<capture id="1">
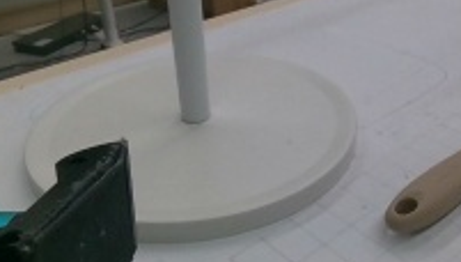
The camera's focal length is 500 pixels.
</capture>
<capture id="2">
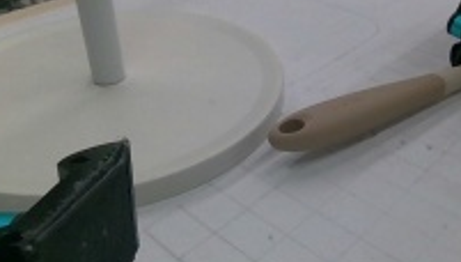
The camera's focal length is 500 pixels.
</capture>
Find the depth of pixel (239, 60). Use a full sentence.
In camera coordinates, pixel (239, 60) has a depth of 323 mm.
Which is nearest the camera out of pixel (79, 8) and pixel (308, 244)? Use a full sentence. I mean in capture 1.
Comparing how far pixel (79, 8) and pixel (308, 244) are from the camera, the nearer is pixel (308, 244).
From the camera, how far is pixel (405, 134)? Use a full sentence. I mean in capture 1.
By my estimate, pixel (405, 134) is 318 mm from the camera.
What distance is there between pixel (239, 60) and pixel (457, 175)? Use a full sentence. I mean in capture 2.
A straight line from pixel (239, 60) to pixel (457, 175) would be 152 mm long.
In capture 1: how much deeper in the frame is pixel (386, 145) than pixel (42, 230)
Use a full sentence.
Along the depth axis, pixel (386, 145) lies beyond pixel (42, 230) by 239 mm.
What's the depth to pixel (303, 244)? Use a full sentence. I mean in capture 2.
Pixel (303, 244) lies at roughly 207 mm from the camera.
